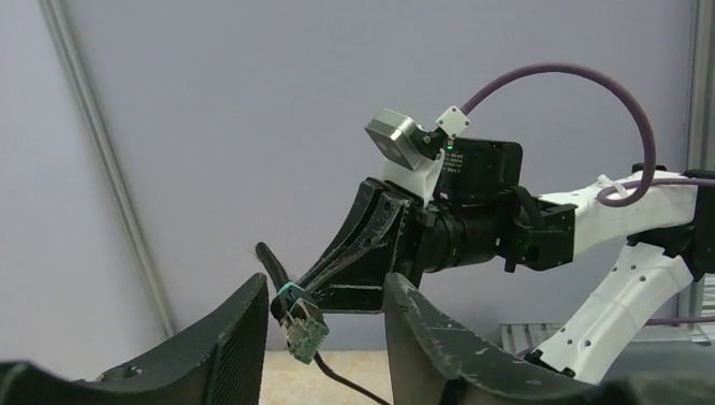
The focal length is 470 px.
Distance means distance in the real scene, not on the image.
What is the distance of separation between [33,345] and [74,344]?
0.266 feet

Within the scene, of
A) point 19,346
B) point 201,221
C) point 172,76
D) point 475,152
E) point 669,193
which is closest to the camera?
point 475,152

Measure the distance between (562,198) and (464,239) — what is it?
140 millimetres

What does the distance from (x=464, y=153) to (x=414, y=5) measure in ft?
1.374

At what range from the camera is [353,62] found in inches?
30.75

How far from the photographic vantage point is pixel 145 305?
3.263ft

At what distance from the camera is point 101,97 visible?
886 millimetres

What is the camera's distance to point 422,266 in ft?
1.264

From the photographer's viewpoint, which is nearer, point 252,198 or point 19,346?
point 19,346

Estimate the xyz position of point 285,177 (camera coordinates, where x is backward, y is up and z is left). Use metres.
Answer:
(-0.870, 0.046, 0.137)

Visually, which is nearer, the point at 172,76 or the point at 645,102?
the point at 645,102

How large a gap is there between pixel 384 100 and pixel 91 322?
2.247 feet

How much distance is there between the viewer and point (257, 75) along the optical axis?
2.678 feet

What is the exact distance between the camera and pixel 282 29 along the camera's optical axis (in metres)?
0.783

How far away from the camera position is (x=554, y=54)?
0.727m

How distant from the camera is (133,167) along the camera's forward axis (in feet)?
3.033

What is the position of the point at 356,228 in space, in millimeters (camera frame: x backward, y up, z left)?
(-379, -21, 1)

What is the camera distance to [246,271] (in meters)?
0.957

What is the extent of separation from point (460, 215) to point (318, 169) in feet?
1.556

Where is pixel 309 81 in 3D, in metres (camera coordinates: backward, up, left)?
(-0.804, 0.208, 0.083)

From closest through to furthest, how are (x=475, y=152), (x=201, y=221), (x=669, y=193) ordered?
(x=475, y=152)
(x=669, y=193)
(x=201, y=221)

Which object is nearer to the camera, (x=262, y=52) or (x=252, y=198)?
(x=262, y=52)

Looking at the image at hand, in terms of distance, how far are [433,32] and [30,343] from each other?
0.824 metres
